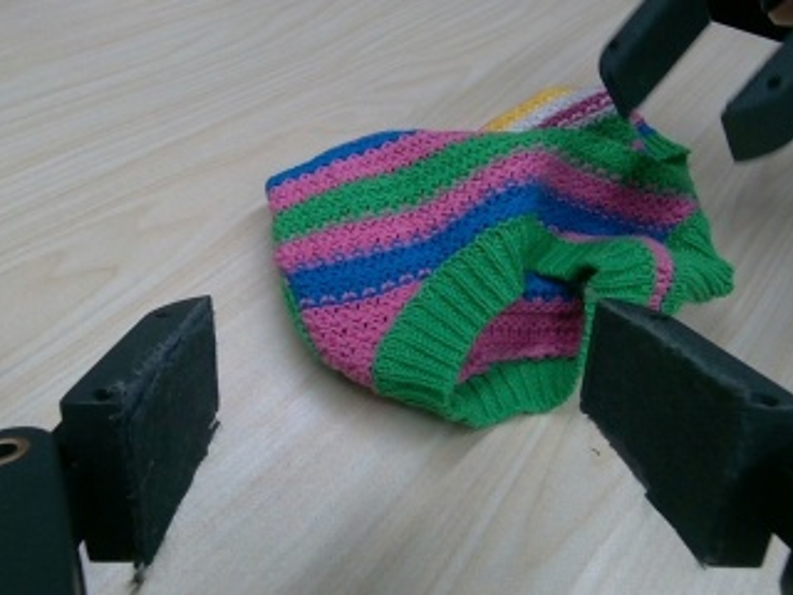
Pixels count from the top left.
<question>Judging by the image, how wide do you think the knitted cloth is in millimeters? No need to be exact. Don't use digits.</question>
<answer>ninety-five millimetres</answer>
<question>what is distance of the knitted cloth to the camera
I need it in millimeters. No need to be exact. Don't use digits.</question>
<answer>one hundred sixty-eight millimetres</answer>
